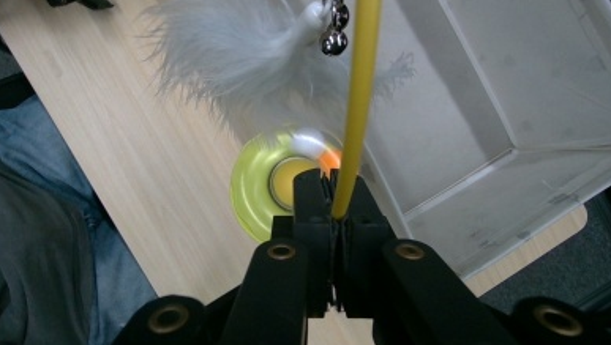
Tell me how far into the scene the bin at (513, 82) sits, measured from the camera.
46.9 centimetres
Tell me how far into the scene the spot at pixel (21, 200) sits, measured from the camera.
39.5 centimetres
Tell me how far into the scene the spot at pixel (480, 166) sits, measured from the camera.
50.4 centimetres
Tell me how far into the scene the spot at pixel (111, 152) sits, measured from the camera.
44.2 centimetres
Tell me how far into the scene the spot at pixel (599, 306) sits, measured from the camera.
123.6 centimetres
